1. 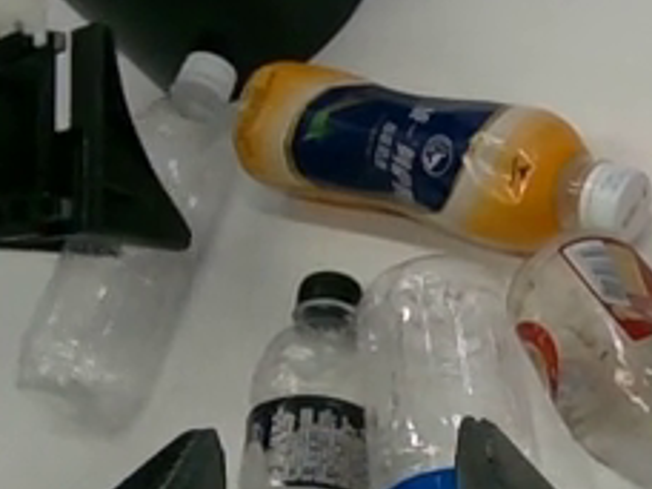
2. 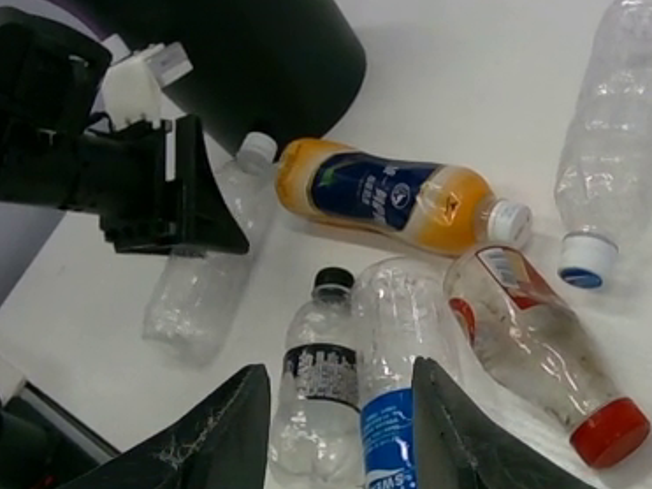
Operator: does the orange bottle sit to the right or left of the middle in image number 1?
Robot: Right
